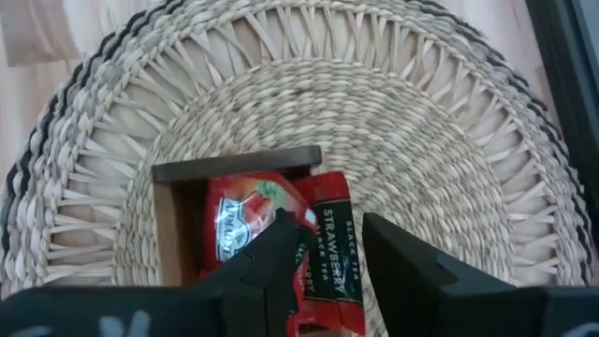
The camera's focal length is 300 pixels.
| fingertip distance (the red sachet @ x=246, y=197) | 3.8 cm |
